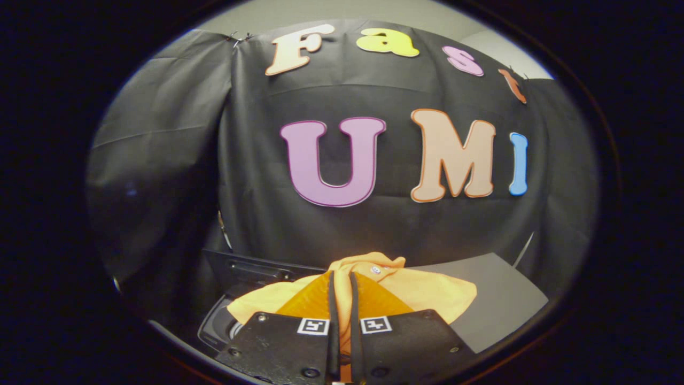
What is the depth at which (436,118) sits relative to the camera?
16.19 inches

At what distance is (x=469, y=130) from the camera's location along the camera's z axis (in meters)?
0.41

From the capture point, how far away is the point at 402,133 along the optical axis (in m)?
0.44

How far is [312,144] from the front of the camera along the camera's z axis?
48.3 centimetres

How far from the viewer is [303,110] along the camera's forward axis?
0.45m

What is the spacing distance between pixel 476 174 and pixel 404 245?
365 mm

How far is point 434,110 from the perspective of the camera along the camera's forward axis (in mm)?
404

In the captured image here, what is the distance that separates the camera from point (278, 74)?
40.3cm

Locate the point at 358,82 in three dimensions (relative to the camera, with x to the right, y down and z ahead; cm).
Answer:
(3.9, -39.4, 40.3)

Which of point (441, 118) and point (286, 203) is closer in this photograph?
point (441, 118)

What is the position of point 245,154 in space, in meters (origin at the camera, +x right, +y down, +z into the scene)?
(-0.327, -0.170, 0.489)

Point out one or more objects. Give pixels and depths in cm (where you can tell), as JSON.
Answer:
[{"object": "raised lid", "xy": [246, 270], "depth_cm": 32.5}, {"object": "washing machine", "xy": [219, 325]}, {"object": "orange garment", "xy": [427, 291]}]

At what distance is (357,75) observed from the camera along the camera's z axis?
1.296 ft

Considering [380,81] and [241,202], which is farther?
[241,202]

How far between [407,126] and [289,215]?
1.594 ft

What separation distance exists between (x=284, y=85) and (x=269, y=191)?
0.41m

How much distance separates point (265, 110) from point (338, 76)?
25.9 cm
